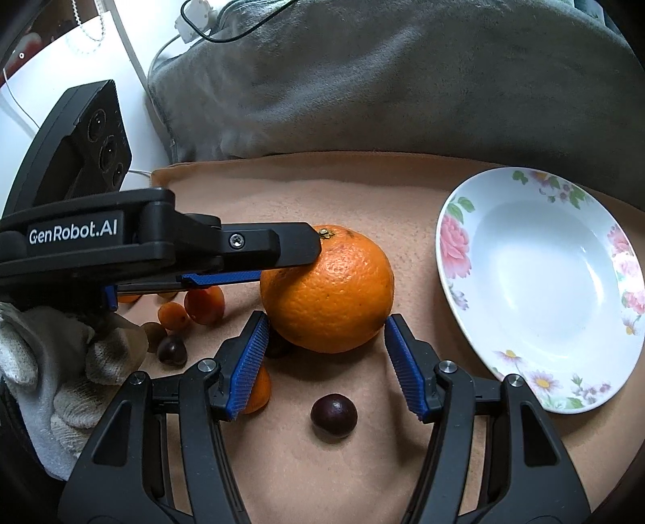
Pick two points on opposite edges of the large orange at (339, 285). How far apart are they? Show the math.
Physical size ≈ 6.4 cm
Opposite edges: (282, 337), (380, 249)
Size in the image = √((380 − 282)² + (337 − 249)²) = 132 px
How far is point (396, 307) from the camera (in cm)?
14.3
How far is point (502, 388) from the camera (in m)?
0.059
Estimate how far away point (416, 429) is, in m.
0.095
